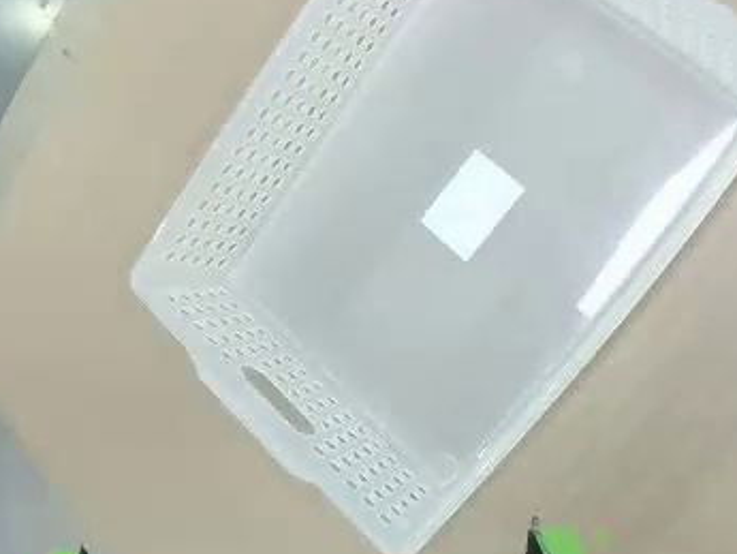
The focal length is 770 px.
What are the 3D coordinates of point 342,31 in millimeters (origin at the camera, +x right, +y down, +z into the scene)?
(-12, -130, 395)

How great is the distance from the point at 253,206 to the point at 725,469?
29.6 cm

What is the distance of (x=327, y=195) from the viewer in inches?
17.51

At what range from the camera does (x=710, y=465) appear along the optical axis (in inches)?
14.19

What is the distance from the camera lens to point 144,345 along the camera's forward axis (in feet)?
1.63

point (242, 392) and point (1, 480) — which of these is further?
point (1, 480)

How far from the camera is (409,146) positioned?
426 millimetres

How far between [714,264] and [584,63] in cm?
12.2

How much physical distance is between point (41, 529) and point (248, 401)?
1.45 meters

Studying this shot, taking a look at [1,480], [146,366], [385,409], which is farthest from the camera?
[1,480]

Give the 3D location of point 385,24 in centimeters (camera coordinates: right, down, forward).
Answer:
(1.1, -14.0, 41.7)

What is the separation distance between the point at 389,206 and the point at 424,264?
0.04m

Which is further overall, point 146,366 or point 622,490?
point 146,366

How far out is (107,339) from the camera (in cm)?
50.8

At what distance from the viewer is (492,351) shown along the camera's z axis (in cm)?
40.7

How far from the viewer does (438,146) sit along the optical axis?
1.375ft

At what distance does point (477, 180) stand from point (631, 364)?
12.5cm

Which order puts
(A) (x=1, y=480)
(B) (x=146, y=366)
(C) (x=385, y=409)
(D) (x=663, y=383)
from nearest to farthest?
(D) (x=663, y=383) < (C) (x=385, y=409) < (B) (x=146, y=366) < (A) (x=1, y=480)

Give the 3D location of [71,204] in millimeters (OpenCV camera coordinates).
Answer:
(-209, -53, 521)

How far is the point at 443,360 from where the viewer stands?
0.42 meters

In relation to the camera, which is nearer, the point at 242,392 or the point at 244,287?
the point at 242,392

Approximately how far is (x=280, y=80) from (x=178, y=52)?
0.441ft

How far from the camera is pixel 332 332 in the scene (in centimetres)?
44.3
